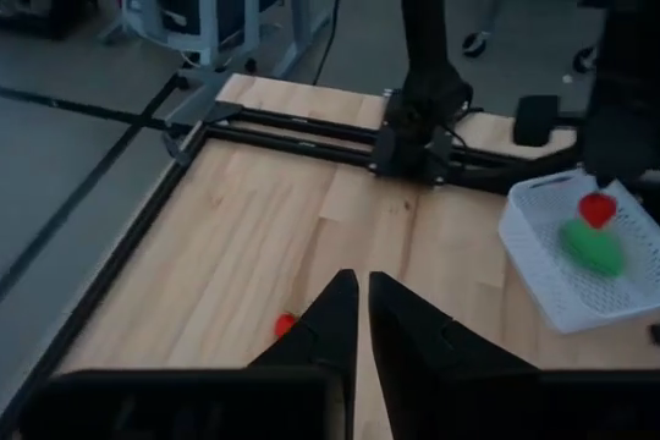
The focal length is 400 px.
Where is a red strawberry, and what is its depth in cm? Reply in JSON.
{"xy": [598, 203], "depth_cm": 49.9}
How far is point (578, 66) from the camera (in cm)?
216.3
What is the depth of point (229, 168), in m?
0.693
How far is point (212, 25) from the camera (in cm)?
140.6
